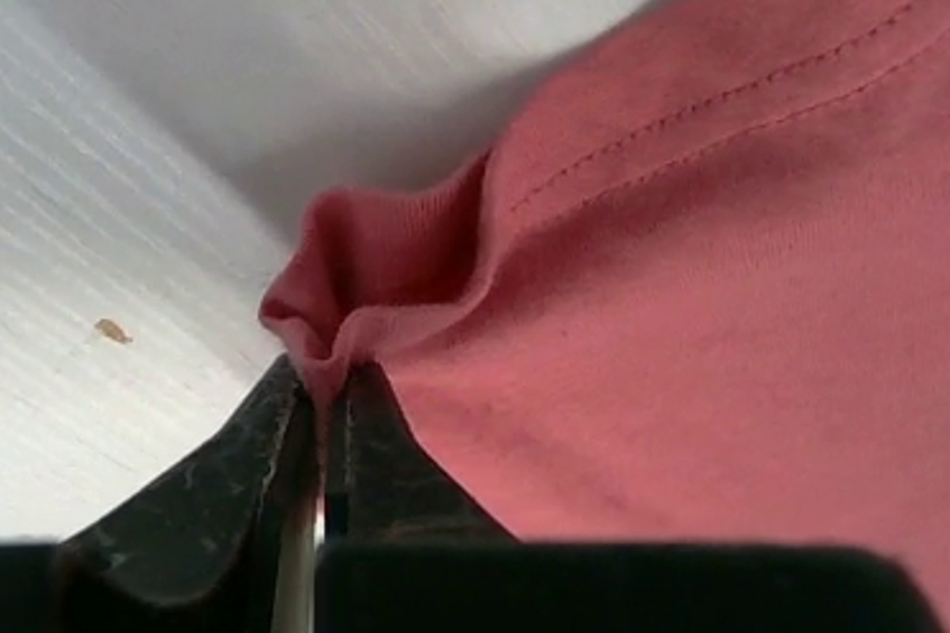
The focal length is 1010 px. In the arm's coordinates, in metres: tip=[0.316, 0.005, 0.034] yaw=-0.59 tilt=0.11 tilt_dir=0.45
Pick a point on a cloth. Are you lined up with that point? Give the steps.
Cloth: pixel (831, 264)
Spot straight below the gripper: (329, 351)
Error right in the picture ≈ 0.078 m
Error up in the picture ≈ 0.008 m
Picture right, in the arm's axes = (cos(yaw), sin(yaw)) = (cos(-0.59), sin(-0.59)) = (0.831, -0.556)
Picture up, in the arm's axes = (-sin(yaw), cos(yaw)) = (0.556, 0.831)
Move = error right · picture right + error up · picture up = 0.078 · (0.831, -0.556) + 0.008 · (0.556, 0.831) = (0.069, -0.037) m
New position = tip + move = (0.316, 0.005) + (0.069, -0.037) = (0.385, -0.032) m
Distance to move = √(0.069² + (-0.037)²) = 0.078 m
Lined up (within 0.02 m)? 0.078 ≥ 0.02, so no
